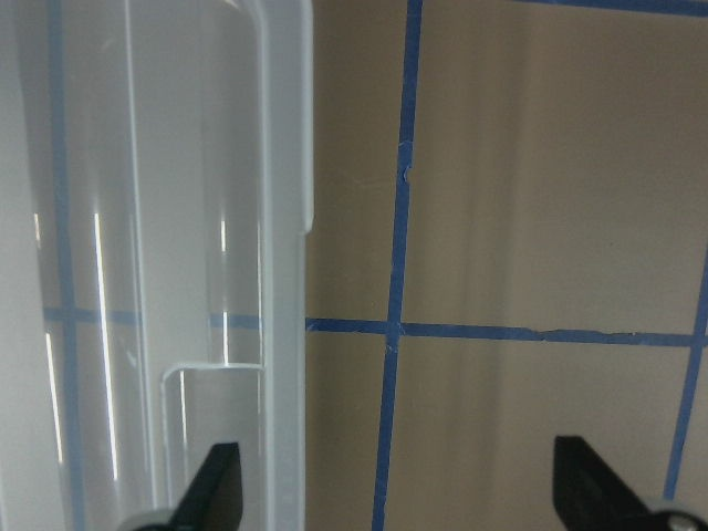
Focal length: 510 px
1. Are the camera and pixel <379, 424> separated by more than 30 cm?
Yep.
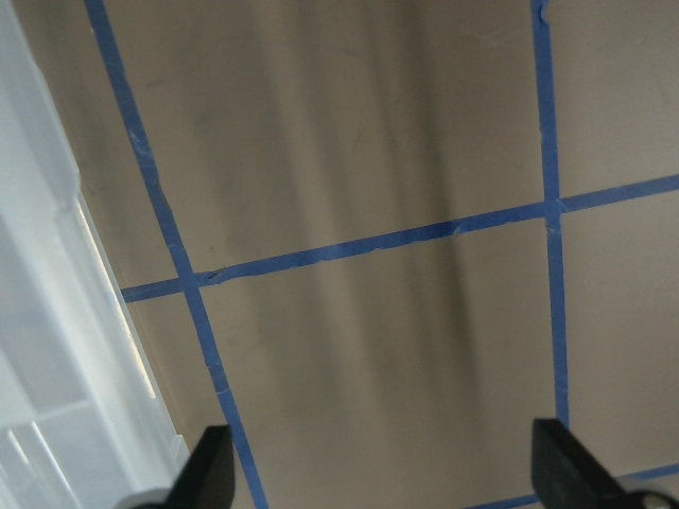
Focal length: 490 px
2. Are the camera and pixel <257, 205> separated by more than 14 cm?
Yep.
